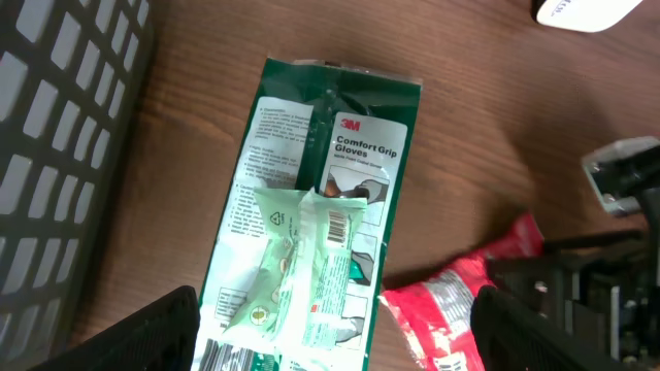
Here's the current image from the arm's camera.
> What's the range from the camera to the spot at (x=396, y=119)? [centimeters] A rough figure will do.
It's roughly 28 cm from the lens.
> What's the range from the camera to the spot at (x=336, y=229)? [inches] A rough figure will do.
About 9 in.
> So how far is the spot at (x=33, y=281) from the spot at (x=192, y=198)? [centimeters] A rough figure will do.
Estimated: 11 cm.
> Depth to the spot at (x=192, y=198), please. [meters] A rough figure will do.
The spot at (x=192, y=198) sits about 0.27 m away.
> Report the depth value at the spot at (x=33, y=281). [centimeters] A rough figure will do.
Estimated at 19 cm.
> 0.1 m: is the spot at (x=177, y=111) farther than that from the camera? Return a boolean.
true
